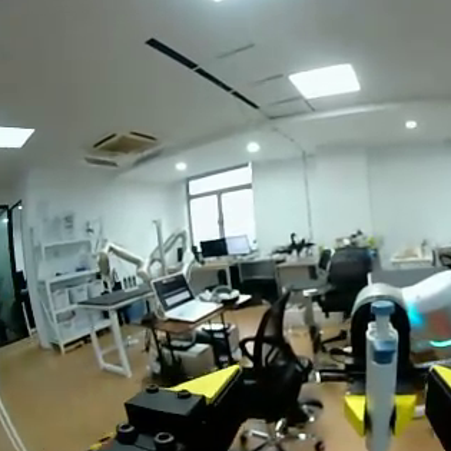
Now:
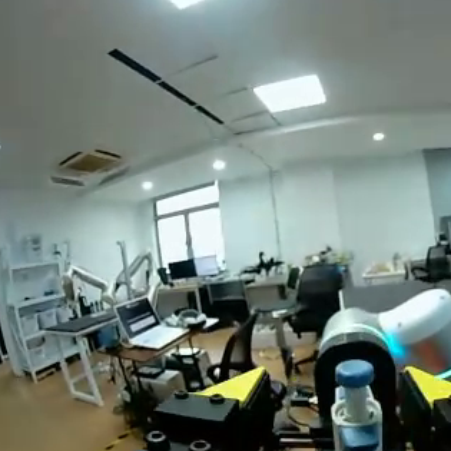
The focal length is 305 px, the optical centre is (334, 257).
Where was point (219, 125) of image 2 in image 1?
[255, 109]
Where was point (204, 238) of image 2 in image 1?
[235, 218]
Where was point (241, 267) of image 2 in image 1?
[272, 247]
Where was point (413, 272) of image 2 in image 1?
[440, 259]
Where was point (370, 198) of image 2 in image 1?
[401, 184]
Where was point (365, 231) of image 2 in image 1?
[396, 216]
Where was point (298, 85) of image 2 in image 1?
[332, 73]
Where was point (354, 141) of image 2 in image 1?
[387, 127]
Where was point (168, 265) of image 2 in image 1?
[199, 244]
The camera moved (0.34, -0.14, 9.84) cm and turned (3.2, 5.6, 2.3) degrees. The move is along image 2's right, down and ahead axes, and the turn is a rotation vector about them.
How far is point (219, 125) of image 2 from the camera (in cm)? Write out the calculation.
In image 1: (255, 109)
Lens distortion: too large to triangulate
Depth by eye ≈ 300.2 cm
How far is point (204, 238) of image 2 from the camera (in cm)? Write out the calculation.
In image 1: (235, 218)
Lens distortion: too large to triangulate
Depth by eye ≈ 510.4 cm
